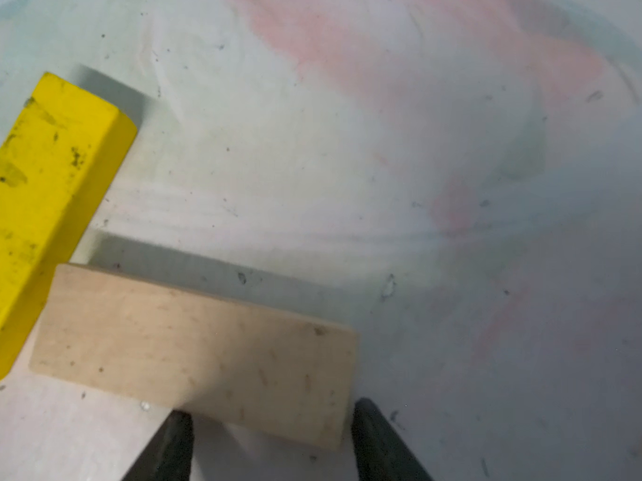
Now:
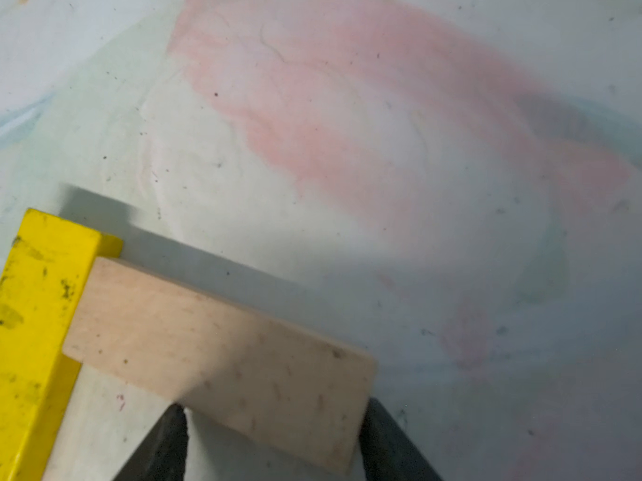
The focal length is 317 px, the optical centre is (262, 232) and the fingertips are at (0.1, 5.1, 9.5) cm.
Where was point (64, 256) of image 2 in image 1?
[77, 124]
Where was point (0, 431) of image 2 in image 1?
out of view
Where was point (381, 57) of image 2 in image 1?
out of view
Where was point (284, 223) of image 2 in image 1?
[284, 104]
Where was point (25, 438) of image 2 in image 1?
[14, 295]
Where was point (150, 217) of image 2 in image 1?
[150, 94]
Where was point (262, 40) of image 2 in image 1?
out of view
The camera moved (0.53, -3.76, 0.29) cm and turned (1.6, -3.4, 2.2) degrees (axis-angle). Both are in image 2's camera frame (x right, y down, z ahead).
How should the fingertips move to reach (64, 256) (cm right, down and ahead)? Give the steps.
Match in image 1: (77, 124)
Lens distortion: small
Corrected for the turn = (77, 124) rotated by (-1.6, 3.4, -2.2) degrees = (99, 144)
Disparity in y = 144 − 256 = -112 px
Pixels from centre = 144 − 232 = -88 px
Depth = (focal length × move down − pixels from centre × move ahead) ÷ disparity = (317 × (-3.76) − (-88) × 0.29) ÷ (-112) = (-1191.92 − (-25.52)) ÷ (-112) = -1166.4 ÷ (-112) = 10.4 cm
Right of the camera = (x − centre x) × depth ÷ focal length = (64 − 262) × 10.4 ÷ 317 = -6.5 cm
Down from the camera = (y − centre y) × depth ÷ focal length = (256 − 232) × 10.4 ÷ 317 = 0.8 cm
From the fingertips = (right, down, depth) − fingertips = (-6.5, 0.8, 10.4) − (0.1, 5.1, 9.5) = (-6.6, -4.3, 0.9) cm
Between the fingers? no
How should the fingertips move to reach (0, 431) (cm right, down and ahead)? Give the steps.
Match in image 1: out of view, so can't triangulate
Depth ≈ 9.7 cm
Right of the camera ≈ -8.1 cm
Down from the camera ≈ 5.7 cm
From the fingertips = (right, down, depth) − fingertips = (-8.1, 5.7, 9.7) − (0.1, 5.1, 9.5) = (-8.2, 0.6, 0.2) cm
Between the fingers? no
